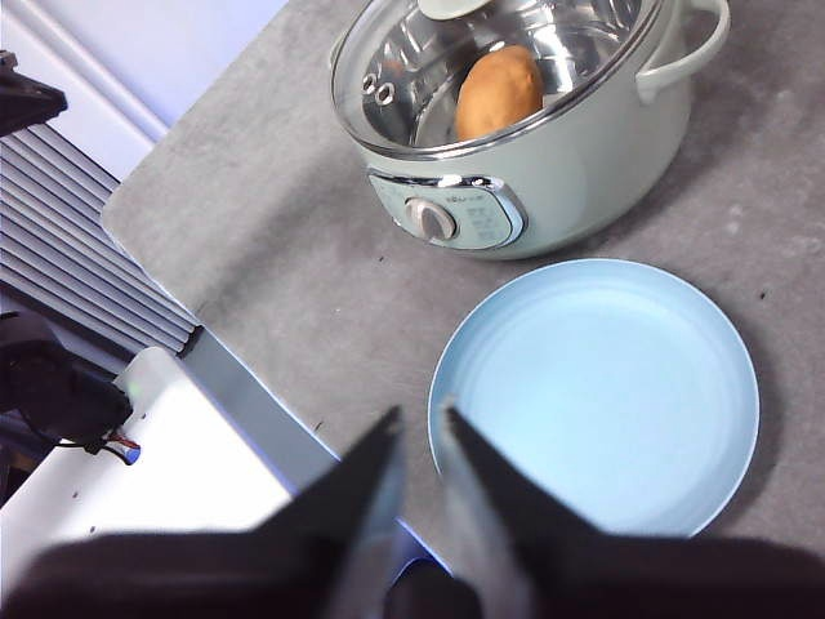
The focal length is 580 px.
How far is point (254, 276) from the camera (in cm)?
59.3
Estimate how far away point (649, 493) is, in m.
0.34
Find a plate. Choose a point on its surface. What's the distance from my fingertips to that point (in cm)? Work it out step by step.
Where the fingertips would meet: at (422, 419), depth ≈ 13.4 cm
Plate: at (600, 393), depth ≈ 37.7 cm
Forward = object depth − fingertip depth = 37.7 − 13.4 = 24.3 cm
Right of the fingertips ≈ 11.5 cm
Down from the fingertips ≈ 3.0 cm
Total distance = √(forward² + right² + down²) = √(24.3² + 11.5² + 3.0²) = 27.1 cm
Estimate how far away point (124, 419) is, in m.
0.56
